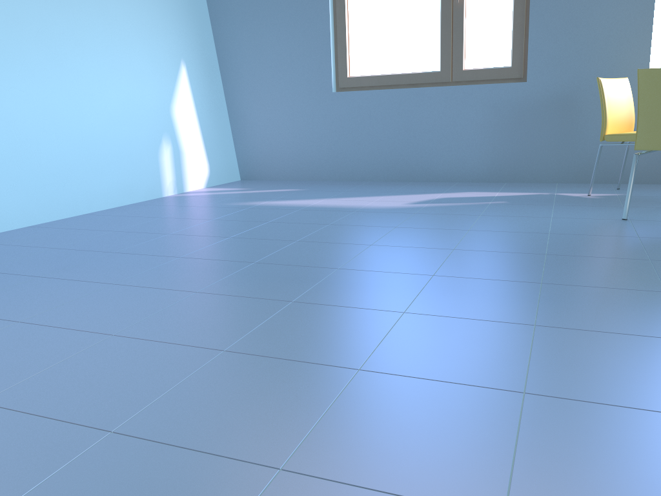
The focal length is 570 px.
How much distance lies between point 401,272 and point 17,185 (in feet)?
7.57

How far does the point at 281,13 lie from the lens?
4.59 m

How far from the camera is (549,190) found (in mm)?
3807

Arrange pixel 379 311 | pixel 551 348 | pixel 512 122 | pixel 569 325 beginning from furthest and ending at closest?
pixel 512 122 → pixel 379 311 → pixel 569 325 → pixel 551 348

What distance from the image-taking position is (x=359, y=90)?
4579mm

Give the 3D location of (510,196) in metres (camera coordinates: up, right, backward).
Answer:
(0.33, 1.14, -3.63)

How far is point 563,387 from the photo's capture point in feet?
3.83

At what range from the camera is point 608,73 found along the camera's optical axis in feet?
12.6

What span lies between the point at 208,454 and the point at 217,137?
4.11m

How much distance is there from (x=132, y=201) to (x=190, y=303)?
2.39 metres

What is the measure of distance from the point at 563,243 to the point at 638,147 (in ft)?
2.50

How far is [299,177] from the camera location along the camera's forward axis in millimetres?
4870

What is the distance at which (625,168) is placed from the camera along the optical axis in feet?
12.9

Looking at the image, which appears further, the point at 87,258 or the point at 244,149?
the point at 244,149

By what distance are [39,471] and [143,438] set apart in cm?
17

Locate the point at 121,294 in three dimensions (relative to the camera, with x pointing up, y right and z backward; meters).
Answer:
(-0.15, -0.70, -1.91)

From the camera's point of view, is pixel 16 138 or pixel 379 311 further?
pixel 16 138

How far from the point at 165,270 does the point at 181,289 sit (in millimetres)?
272

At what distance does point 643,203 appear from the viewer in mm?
3181

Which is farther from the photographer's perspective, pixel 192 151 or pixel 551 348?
pixel 192 151

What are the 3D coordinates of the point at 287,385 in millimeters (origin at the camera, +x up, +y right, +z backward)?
(-294, -92, -1227)

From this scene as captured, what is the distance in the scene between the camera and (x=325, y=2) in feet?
14.6

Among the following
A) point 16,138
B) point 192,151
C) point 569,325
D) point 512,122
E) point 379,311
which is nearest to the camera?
point 569,325
